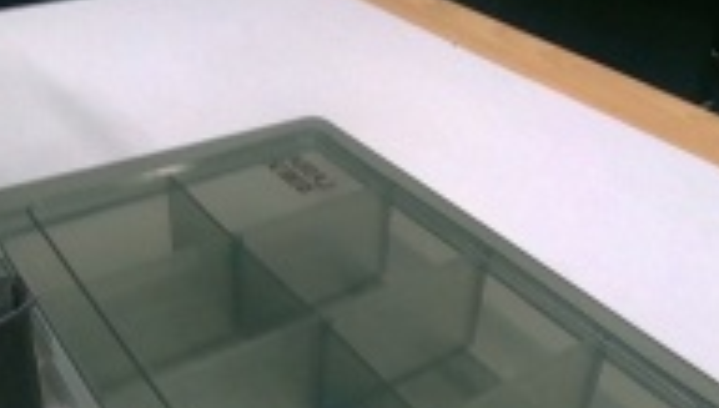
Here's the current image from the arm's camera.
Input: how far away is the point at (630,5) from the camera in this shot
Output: Approx. 151.5 centimetres
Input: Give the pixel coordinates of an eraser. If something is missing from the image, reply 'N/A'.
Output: N/A
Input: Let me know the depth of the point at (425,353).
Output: Approx. 25.5 centimetres
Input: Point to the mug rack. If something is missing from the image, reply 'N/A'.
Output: N/A
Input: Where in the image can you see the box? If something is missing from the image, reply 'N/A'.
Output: (350,368)
